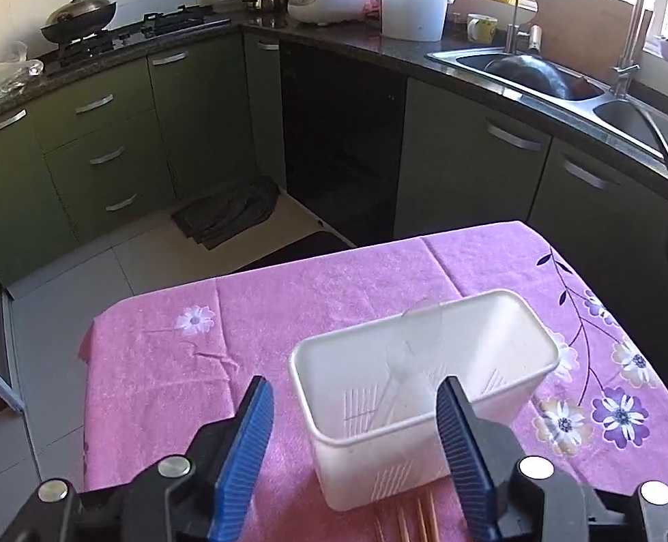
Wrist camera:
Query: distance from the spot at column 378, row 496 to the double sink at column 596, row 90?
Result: 43.0 inches
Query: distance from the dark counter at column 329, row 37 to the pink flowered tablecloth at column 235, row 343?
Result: 42.0 inches
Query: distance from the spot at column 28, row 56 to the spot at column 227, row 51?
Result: 37.7 inches
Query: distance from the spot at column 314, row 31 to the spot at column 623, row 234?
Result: 42.9 inches
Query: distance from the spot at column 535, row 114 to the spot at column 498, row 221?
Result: 11.4 inches
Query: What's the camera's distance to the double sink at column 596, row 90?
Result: 34.3 inches
